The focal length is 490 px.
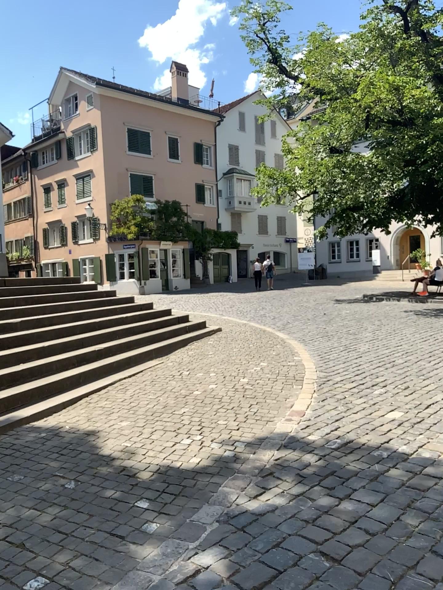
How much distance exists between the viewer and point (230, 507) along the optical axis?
10.0 ft

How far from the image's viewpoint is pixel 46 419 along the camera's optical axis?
15.4ft

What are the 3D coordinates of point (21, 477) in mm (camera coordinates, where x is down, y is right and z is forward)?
(1308, -1433, 3508)

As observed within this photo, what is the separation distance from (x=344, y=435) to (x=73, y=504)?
7.35ft

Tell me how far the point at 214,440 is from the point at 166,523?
1327mm

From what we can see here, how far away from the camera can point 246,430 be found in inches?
173

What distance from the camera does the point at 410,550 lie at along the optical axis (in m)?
2.52

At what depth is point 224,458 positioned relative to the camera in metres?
3.81

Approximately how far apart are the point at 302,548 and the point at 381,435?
5.98 ft

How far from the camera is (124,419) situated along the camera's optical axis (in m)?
4.68

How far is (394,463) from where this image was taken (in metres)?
3.55

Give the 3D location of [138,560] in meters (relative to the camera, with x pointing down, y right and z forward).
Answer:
(1.38, -0.43, 2.55)

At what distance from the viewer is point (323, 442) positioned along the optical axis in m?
4.05

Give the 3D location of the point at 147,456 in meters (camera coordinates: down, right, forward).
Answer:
(1.28, -0.59, 3.87)

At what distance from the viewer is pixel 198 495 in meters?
3.22
